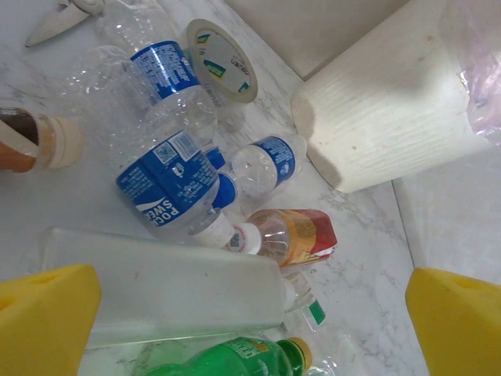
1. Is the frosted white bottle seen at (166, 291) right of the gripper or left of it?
Left.
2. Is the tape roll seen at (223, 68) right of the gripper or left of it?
Left.
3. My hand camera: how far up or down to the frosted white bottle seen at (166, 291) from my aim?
Down: 62 mm.
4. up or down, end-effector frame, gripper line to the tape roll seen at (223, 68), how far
Up: 14 mm.
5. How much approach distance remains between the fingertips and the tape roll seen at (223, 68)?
Approx. 325 mm.
